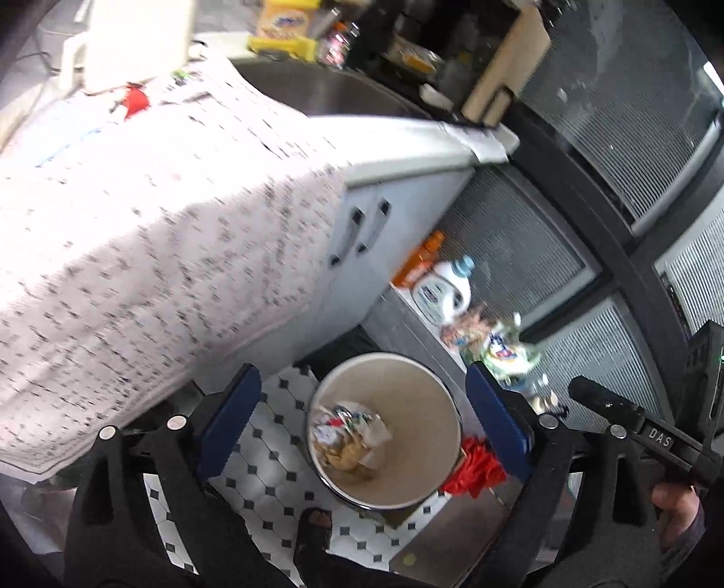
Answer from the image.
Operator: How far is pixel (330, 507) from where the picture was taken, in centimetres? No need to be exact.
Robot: 78
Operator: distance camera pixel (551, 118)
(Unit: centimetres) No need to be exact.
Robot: 48
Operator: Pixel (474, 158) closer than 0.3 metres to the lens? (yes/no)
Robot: no
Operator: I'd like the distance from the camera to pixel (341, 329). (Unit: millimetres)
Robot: 1015
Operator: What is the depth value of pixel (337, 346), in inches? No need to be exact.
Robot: 43
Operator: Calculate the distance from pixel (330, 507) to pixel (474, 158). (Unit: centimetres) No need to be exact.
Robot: 114
